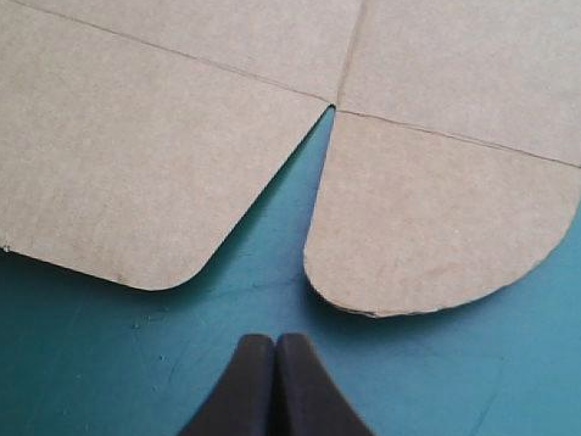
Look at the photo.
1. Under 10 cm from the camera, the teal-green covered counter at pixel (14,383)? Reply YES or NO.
NO
